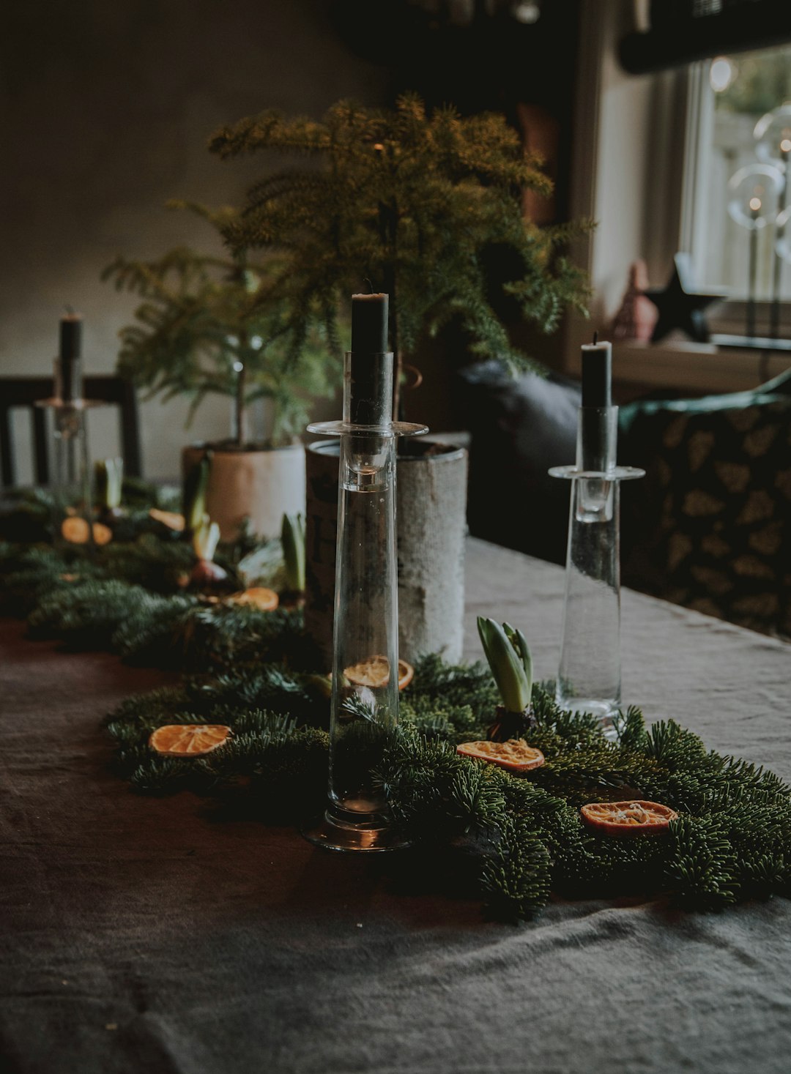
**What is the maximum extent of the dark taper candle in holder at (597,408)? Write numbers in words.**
nine centimetres

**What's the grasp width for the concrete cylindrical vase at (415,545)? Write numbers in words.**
twelve centimetres

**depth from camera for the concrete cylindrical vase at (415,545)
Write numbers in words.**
one hundred nineteen centimetres

